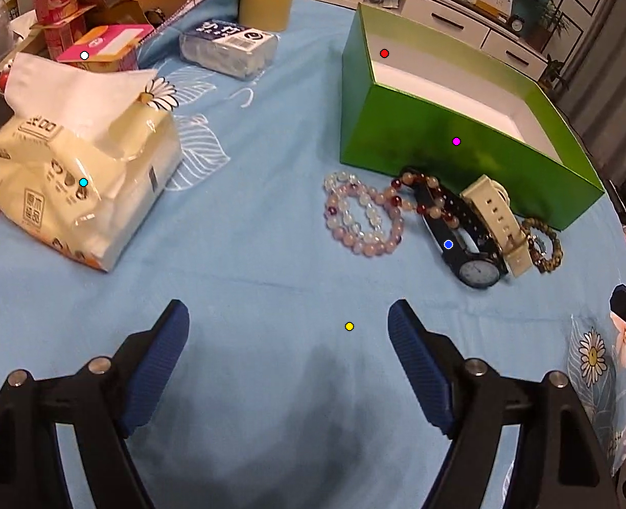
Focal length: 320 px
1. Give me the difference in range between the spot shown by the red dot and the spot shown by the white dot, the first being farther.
17.6 centimetres.
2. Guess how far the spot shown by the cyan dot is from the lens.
11.7 centimetres.
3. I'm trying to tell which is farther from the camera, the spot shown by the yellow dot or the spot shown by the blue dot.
The spot shown by the blue dot.
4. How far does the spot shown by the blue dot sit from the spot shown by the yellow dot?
9.0 centimetres.
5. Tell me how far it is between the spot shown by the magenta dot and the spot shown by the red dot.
20.4 centimetres.
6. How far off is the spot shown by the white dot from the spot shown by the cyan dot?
11.8 centimetres.
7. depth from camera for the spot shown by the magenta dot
19.7 centimetres.
